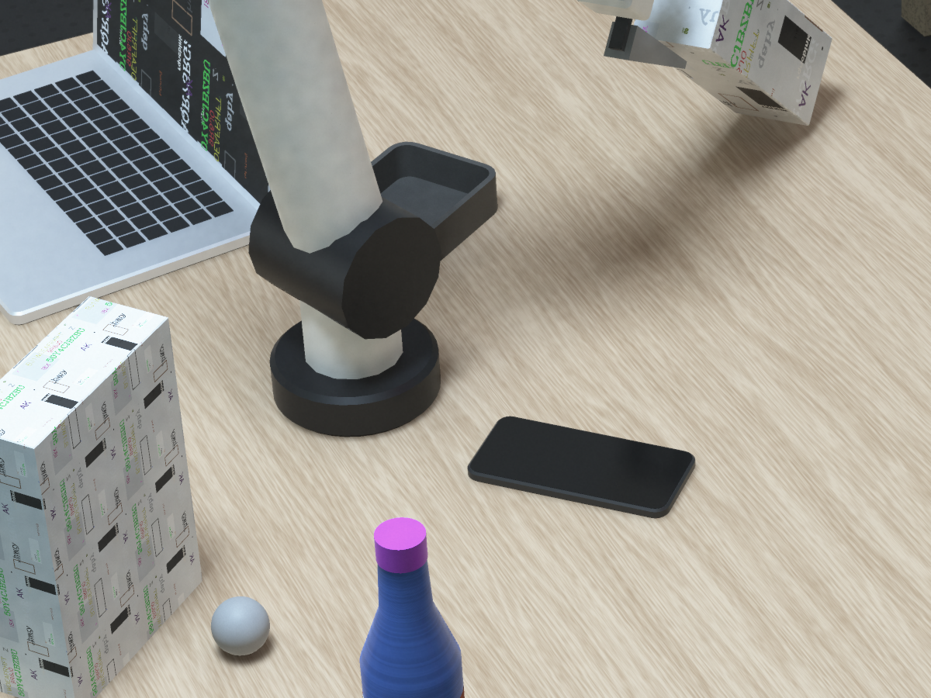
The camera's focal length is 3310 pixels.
Input: Can you measure the phone @ x=582, y=467 to the bottle @ x=408, y=623 in m? Answer in JSON.
Output: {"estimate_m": 0.41}
Input: i need the depth for the laptop @ x=122, y=160
Give it in m. Answer in JSON.
Output: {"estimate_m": 2.66}
Input: i need the depth for the phone @ x=582, y=467
Give it in m. Answer in JSON.
Output: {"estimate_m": 2.30}
